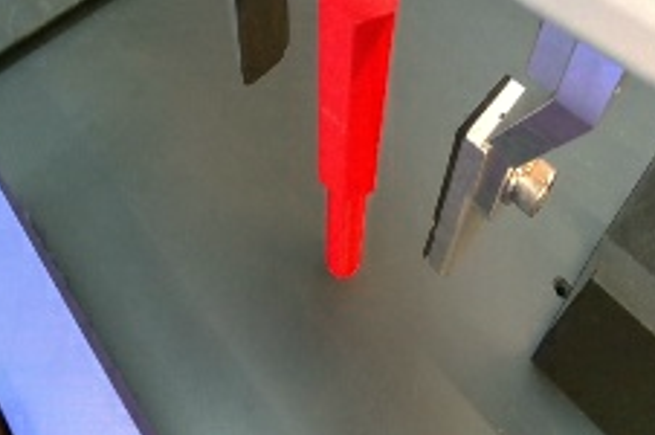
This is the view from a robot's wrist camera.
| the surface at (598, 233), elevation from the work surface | 0.0 inches. |
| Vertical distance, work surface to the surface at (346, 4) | 3.9 inches. |
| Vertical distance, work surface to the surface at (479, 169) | 3.4 inches. |
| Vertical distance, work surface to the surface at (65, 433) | 2.1 inches. |
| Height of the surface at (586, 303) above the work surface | 1.6 inches. |
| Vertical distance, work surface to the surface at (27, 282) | 2.1 inches. |
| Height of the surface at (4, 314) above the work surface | 2.1 inches. |
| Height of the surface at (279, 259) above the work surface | 0.0 inches. |
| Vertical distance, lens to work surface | 6.6 inches. |
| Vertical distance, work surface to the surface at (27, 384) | 2.1 inches. |
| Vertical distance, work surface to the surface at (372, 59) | 3.5 inches. |
